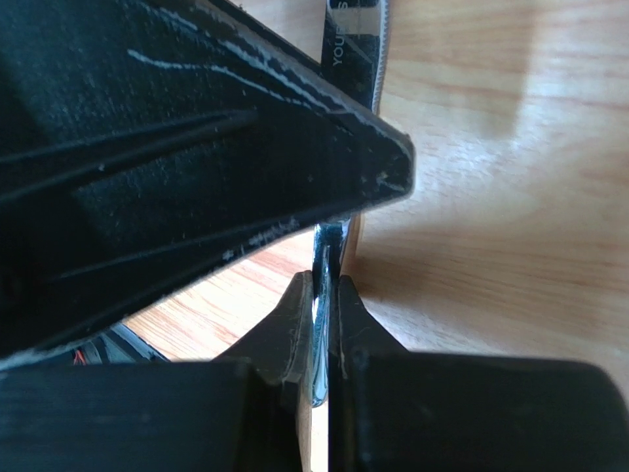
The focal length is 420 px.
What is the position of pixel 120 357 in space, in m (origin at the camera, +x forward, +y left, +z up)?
(0.405, 0.185, -0.116)

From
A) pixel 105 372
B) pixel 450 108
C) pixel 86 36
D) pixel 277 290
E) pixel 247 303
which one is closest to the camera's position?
pixel 105 372

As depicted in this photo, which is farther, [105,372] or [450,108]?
[450,108]

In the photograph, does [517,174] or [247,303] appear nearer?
[517,174]

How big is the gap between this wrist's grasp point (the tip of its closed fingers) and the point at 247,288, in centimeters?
6.2

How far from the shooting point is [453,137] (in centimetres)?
10.4

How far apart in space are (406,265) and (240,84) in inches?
3.25

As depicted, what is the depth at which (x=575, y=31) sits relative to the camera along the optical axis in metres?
0.080

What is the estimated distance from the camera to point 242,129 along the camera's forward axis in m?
0.069

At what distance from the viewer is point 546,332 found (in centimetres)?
10.6

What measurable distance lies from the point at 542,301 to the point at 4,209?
11.3 centimetres

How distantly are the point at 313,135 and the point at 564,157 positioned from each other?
0.184 feet

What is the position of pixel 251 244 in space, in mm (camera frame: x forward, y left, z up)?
(77, 11, -2)

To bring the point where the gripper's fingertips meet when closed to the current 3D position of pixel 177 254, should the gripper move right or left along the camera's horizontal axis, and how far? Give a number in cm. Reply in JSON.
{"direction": "left", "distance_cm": 2.6}

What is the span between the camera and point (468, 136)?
0.333 feet

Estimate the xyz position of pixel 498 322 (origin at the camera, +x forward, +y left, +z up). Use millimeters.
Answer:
(115, -51, -24)

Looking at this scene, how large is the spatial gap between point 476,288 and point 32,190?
0.104m

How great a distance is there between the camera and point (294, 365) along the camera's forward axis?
73 mm

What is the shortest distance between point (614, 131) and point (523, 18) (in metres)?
0.029

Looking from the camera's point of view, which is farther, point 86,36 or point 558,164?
point 558,164

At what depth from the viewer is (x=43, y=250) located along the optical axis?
0.069 meters

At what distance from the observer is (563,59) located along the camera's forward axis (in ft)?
0.271

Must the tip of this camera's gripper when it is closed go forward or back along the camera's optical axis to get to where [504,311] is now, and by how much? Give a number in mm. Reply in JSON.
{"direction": "back", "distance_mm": 37}

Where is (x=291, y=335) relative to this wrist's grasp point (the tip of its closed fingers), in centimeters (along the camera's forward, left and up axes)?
(-5.8, 0.7, -0.5)

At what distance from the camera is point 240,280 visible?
0.203m

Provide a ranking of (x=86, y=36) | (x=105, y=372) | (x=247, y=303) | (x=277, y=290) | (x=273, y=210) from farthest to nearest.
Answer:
(x=247, y=303) > (x=277, y=290) > (x=273, y=210) > (x=86, y=36) > (x=105, y=372)

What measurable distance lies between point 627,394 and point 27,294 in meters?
0.128
